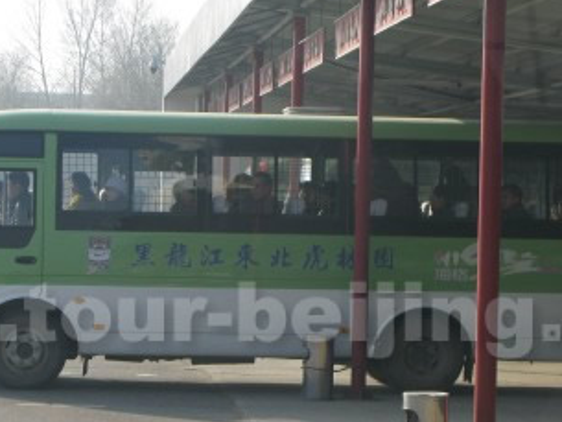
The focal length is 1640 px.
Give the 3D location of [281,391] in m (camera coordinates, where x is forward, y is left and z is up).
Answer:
(18.47, 0.00, -2.03)

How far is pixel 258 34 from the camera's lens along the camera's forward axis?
1192 inches

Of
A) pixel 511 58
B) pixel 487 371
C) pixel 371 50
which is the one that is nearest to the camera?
pixel 487 371

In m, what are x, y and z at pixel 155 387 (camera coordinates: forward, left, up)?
(18.45, 1.41, -1.99)

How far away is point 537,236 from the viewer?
714 inches

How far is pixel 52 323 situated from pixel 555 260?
5.54 metres

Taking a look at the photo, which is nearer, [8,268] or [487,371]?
[487,371]

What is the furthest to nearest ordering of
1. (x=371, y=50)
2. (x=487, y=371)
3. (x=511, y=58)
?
(x=511, y=58), (x=371, y=50), (x=487, y=371)

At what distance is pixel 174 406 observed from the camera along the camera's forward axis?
1675 cm

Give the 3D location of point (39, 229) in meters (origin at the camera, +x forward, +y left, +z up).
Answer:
(17.56, 2.59, -0.20)

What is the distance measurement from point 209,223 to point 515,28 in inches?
237

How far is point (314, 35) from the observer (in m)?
25.6

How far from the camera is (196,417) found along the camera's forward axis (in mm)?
15881

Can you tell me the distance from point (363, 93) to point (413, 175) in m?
1.45

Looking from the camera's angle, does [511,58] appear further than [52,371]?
Yes

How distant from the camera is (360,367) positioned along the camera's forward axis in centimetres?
1749

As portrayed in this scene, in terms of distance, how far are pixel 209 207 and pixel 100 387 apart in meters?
2.37

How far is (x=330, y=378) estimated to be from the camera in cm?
1738

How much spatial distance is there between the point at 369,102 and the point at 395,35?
22.4ft

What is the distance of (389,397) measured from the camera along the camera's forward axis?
1781 cm

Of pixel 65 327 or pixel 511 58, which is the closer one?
pixel 65 327

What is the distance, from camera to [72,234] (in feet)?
57.8

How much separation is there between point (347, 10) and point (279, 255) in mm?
7935
